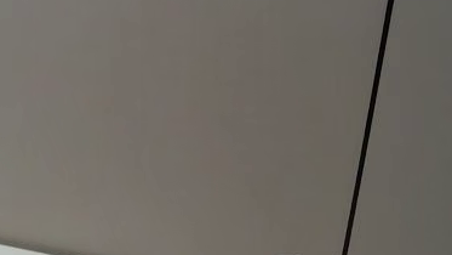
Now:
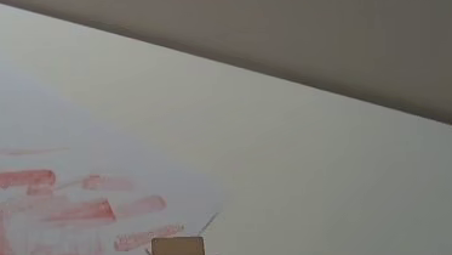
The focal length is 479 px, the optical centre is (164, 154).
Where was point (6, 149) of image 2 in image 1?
out of view
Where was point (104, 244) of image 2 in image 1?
out of view
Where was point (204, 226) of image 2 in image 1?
out of view
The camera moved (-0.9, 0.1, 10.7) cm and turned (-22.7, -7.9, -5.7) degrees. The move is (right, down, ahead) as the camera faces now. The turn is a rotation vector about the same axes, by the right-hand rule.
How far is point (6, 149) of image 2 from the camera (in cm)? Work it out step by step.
Same point in image 1: out of view, so can't triangulate
Depth ≈ 32.3 cm
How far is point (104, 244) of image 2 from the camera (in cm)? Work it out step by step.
Same point in image 1: out of view, so can't triangulate
Depth ≈ 27.4 cm
